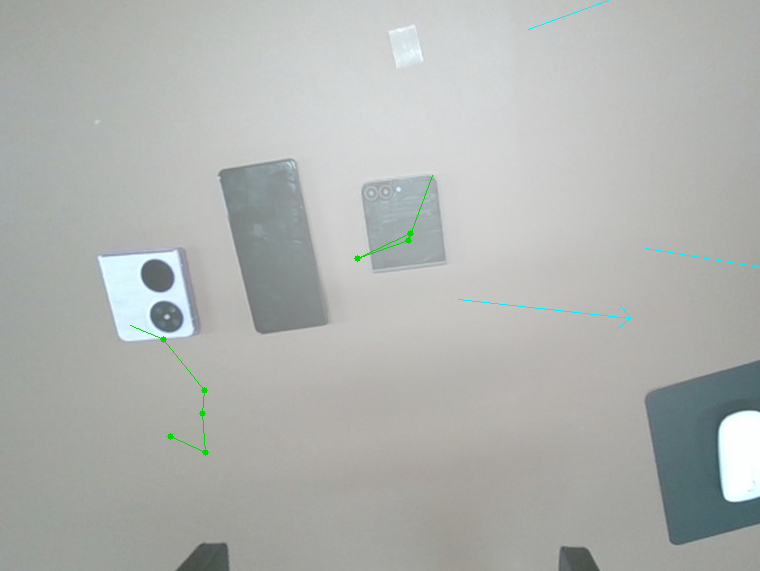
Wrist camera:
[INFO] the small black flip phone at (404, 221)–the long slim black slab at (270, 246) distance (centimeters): 12.7
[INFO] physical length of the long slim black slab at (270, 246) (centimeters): 15.8
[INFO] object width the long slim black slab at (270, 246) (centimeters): 7.2
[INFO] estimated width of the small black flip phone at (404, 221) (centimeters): 7.0
